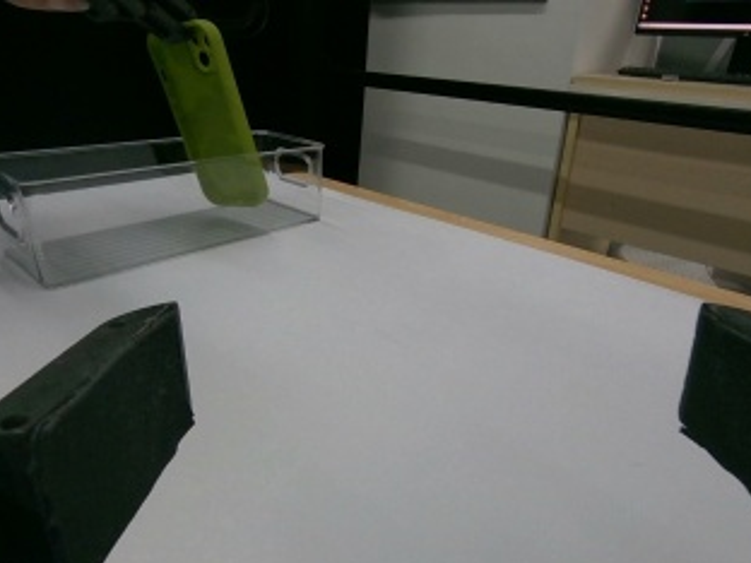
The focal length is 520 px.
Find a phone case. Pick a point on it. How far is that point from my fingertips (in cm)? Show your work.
Where the fingertips would meet: pixel (427, 328), depth ≈ 11.2 cm
Phone case: pixel (191, 61), depth ≈ 42.5 cm
Ahead = object depth - fingertip depth = 42.5 - 11.2 = 31.3 cm
Right of the fingertips ≈ -16.7 cm
Down from the fingertips ≈ -19.5 cm
Distance = √(ahead² + right² + down²) = √(31.3² + (-16.7)² + (-19.5)²) = 40.5 cm
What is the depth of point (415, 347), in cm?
31.0
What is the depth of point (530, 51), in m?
1.42
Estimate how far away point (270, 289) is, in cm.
37.3
